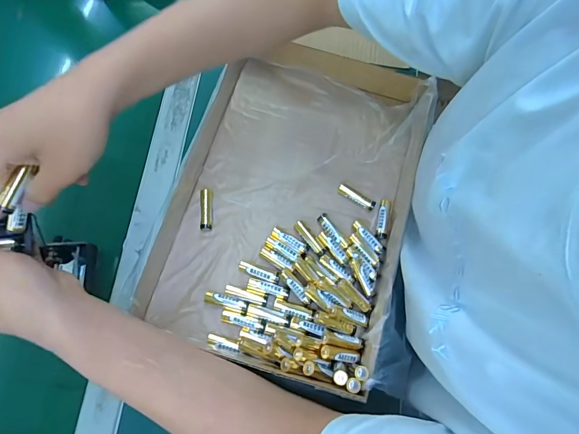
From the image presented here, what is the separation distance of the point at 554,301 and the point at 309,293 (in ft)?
0.829

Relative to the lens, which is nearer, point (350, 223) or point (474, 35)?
point (474, 35)

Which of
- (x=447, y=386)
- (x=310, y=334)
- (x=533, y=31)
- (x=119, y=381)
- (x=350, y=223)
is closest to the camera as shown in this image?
(x=533, y=31)

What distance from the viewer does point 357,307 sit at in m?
0.430

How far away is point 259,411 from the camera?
13.12 inches

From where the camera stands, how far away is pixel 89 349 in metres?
0.306

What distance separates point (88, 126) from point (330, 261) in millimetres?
281

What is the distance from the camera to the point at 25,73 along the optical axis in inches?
33.71

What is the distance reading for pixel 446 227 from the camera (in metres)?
0.314

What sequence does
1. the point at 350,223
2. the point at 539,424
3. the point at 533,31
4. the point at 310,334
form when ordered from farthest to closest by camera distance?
the point at 350,223 > the point at 310,334 > the point at 533,31 > the point at 539,424

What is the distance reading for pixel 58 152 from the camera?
0.975 ft

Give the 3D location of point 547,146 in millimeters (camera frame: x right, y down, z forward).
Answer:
(153, -42, 224)

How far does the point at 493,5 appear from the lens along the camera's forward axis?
260mm

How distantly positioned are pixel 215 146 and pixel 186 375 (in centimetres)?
27.6

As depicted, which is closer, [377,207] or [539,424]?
[539,424]

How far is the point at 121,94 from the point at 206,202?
6.52 inches

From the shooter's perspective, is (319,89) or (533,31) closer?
(533,31)

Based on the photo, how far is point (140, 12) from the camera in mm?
577

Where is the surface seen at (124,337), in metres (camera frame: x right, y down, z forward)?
(-0.142, 0.104, 0.324)

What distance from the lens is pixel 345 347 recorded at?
1.349 feet

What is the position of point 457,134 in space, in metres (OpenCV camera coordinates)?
(0.138, -0.068, 0.310)

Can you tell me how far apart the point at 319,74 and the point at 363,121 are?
0.088m

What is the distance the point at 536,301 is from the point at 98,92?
33.9 centimetres
